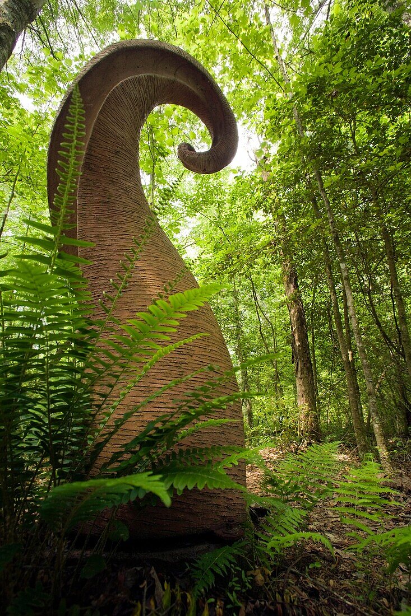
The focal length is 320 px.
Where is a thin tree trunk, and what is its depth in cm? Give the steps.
Location: (342, 265)
Endpoints: (264, 2), (390, 472)
Size in pixels = √((390 - 264)² + (472 - 2)²) = 487 px
Physical size ≈ 574.6 cm
Depth = focal length × physical size / size in pixels = 320 × 574.6 / 487 = 377.6 cm
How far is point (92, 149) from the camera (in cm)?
235.7
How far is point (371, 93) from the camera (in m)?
3.612
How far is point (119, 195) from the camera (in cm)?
229.6
